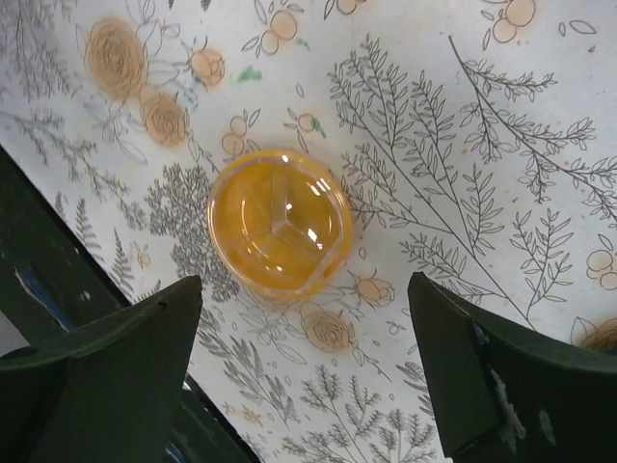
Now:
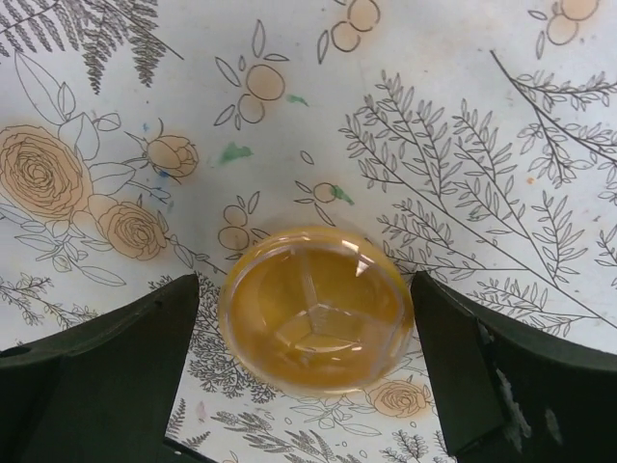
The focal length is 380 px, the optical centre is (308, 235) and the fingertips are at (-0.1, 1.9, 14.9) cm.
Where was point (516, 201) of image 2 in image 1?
[451, 166]
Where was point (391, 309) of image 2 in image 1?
[334, 235]
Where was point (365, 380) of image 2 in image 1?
[299, 291]
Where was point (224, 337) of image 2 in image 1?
[206, 228]
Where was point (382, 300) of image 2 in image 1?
[329, 226]
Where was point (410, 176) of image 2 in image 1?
[372, 124]
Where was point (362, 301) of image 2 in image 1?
[315, 224]
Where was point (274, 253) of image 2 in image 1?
[258, 164]
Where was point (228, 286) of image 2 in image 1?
[218, 184]
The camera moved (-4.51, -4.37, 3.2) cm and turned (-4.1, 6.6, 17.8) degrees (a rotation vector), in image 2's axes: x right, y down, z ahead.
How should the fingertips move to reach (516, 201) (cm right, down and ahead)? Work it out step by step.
Same point in image 1: (451, 166)
Lens distortion: small
Without the rotation = (451, 166) rotated by (4.1, -6.6, -17.8) degrees = (374, 107)
Disparity in x = 374 - 516 = -142 px
Pixels from centre = 374 - 308 = 66 px
Depth = (focal length * move right - pixels from centre * move ahead) / disparity = (380 * (-4.51) - 66 * 3.2) / (-142) = (-1713.8 - 211.2) / (-142) = -1925 / (-142) = 13.6 cm
Right of the camera = (x - centre x) * depth / focal length = (516 - 308) * 13.6 / 380 = 7.4 cm
Down from the camera = (y - centre y) * depth / focal length = (201 - 235) * 13.6 / 380 = -1.2 cm
Offset = (right, down, depth) - fingertips = (7.4, -1.2, 13.6) - (-0.1, 1.9, 14.9) = (7.5, -3.1, -1.3) cm
If I closed now, would that point be between the fingertips? no
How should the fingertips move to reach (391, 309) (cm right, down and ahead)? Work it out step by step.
Same point in image 1: (334, 235)
Lens distortion: small
Without the rotation = (334, 235) rotated by (4.1, -6.6, -17.8) degrees = (285, 207)
Disparity in x = 285 - 391 = -106 px
Pixels from centre = 285 - 308 = -23 px
Depth = (focal length * move right - pixels from centre * move ahead) / disparity = (380 * (-4.51) - (-23) * 3.2) / (-106) = (-1713.8 - (-73.6)) / (-106) = -1640.2 / (-106) = 15.5 cm
Right of the camera = (x - centre x) * depth / focal length = (391 - 308) * 15.5 / 380 = 3.4 cm
Down from the camera = (y - centre y) * depth / focal length = (309 - 235) * 15.5 / 380 = 3.0 cm
Offset = (right, down, depth) - fingertips = (3.4, 3.0, 15.5) - (-0.1, 1.9, 14.9) = (3.5, 1.1, 0.6) cm
If I closed now, would that point be between the fingertips? maybe
